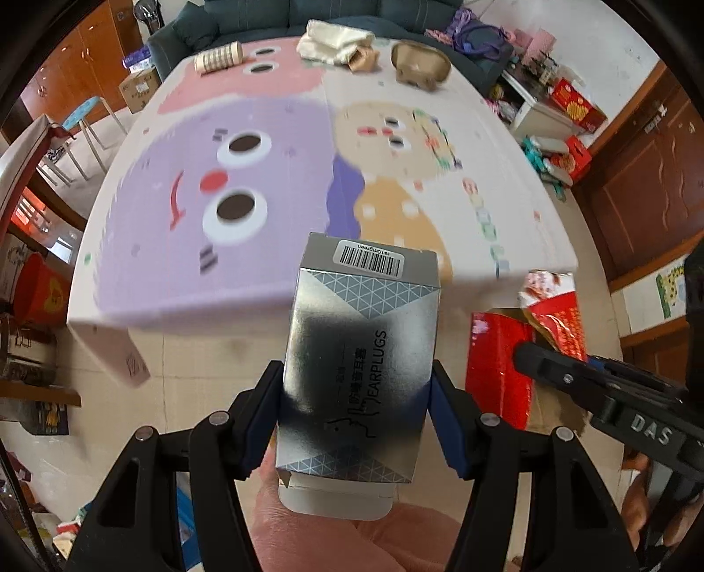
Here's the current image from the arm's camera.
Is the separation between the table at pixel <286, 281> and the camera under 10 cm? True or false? false
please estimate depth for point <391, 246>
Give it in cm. 10.7 cm
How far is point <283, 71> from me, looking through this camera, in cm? 34.0 cm
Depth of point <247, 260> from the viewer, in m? 0.224 m
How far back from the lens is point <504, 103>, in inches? 49.6 in
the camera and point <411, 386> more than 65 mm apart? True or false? true
